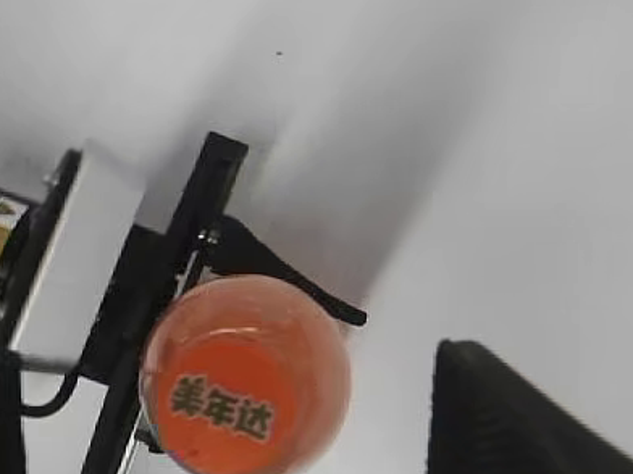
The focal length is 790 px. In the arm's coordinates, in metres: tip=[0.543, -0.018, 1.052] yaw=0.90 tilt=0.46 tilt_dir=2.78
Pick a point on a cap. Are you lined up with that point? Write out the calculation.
Cap: at (231, 405)
Spot straight below the gripper: (260, 363)
Offset right in the image: about -0.006 m
Offset up in the image: about -0.009 m
Image right, in the arm's axes = (cos(yaw), sin(yaw)) = (cos(0.90), sin(0.90)) = (0.622, 0.783)
Image up, in the arm's axes = (-sin(yaw), cos(yaw)) = (-0.783, 0.622)
Move = offset right * image right + offset up * image up = -0.006 * (0.622, 0.783) + (-0.009) * (-0.783, 0.622) = (0.003, -0.010) m
Target = tip + move = (0.543, -0.018) + (0.003, -0.010) = (0.546, -0.028) m
Length of the move = sqrt(0.003^2 + (-0.010)^2) = 0.010 m
Lined up (within 0.02 m)? 0.010 < 0.02, so yes
